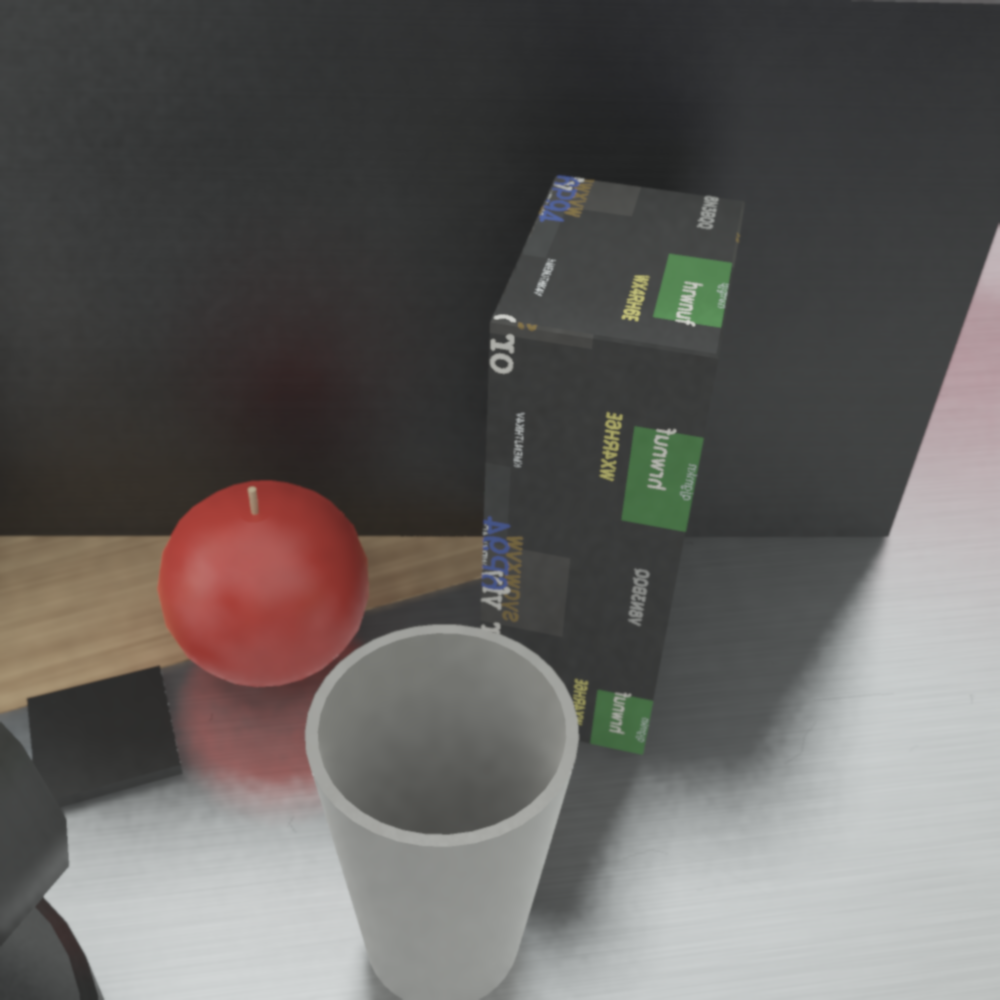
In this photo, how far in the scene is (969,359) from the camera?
0.598 meters

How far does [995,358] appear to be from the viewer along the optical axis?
23.58 inches

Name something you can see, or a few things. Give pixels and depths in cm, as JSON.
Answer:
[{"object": "box", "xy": [601, 435], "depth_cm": 31.7}, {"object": "cup", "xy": [442, 771], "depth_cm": 34.0}]

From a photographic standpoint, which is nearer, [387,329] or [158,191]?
[158,191]

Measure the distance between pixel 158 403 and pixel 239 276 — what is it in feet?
0.216

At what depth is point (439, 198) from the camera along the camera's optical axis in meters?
0.381

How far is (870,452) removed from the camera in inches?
18.14

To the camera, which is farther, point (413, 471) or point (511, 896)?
point (413, 471)

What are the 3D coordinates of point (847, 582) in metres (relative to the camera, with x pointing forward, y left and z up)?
(0.472, -0.142, -0.034)

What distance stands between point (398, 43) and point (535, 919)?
27.1cm

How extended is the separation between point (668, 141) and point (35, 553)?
0.295 metres

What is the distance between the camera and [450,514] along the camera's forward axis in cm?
47.5

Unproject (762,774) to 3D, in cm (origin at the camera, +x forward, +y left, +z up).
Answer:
(40.0, -9.1, -9.5)

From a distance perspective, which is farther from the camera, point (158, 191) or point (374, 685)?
point (158, 191)

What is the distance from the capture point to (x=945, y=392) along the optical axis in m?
0.575

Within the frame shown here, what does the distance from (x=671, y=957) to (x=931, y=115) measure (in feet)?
0.905

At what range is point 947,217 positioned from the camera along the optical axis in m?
0.392

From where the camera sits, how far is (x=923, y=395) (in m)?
0.443
